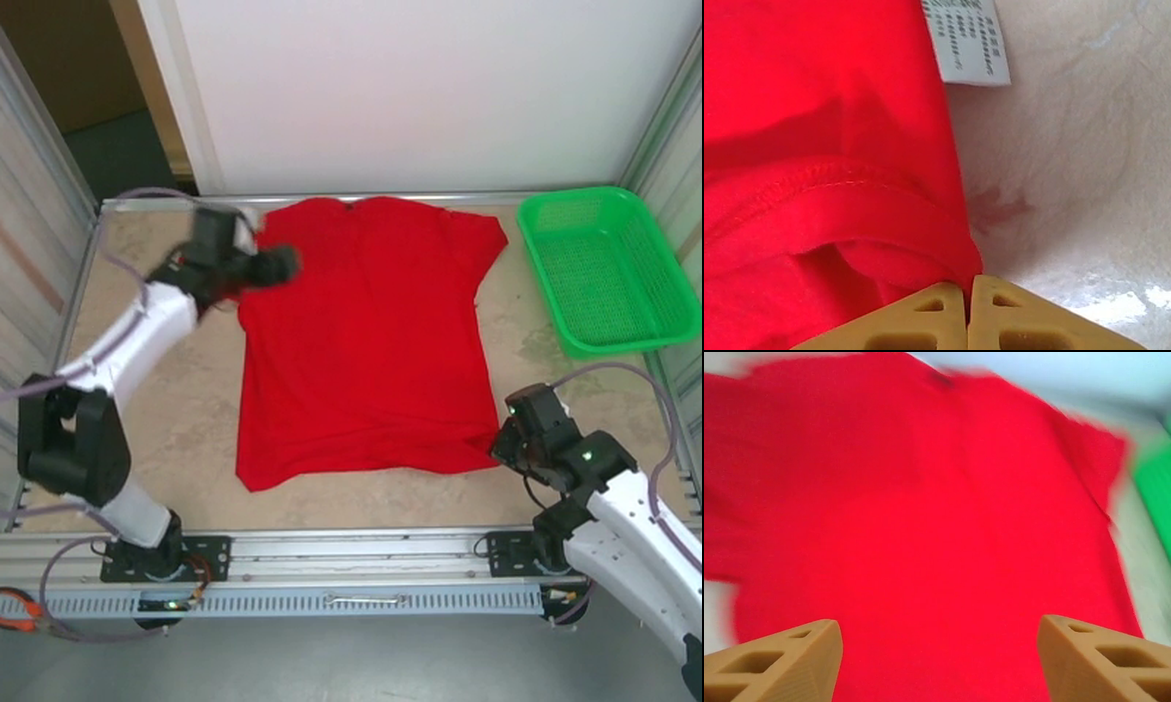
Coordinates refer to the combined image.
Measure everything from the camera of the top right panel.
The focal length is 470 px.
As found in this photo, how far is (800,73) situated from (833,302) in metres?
0.080

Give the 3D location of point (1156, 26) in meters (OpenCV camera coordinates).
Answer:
(0.061, -0.041, 0.124)

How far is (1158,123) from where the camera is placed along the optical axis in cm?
12.8

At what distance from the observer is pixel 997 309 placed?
0.262 feet

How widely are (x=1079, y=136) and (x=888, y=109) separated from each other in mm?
60

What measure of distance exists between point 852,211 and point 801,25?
7.5cm

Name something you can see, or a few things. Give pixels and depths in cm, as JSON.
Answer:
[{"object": "white care label", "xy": [964, 35], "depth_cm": 14.0}]

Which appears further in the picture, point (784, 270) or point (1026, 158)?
point (784, 270)

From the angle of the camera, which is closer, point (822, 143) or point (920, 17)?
point (920, 17)

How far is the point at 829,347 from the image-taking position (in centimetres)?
7.0

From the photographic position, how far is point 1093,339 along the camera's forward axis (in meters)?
0.070

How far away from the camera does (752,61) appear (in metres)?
0.175

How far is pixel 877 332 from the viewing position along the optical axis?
0.075 meters

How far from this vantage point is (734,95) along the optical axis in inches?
7.07

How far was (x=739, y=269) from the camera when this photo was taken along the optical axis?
18.4 centimetres

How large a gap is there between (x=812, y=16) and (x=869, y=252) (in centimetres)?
8.8

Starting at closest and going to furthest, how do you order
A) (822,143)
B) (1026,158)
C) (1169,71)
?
(1169,71) < (1026,158) < (822,143)

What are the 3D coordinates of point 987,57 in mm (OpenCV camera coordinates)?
(15, -36, 140)
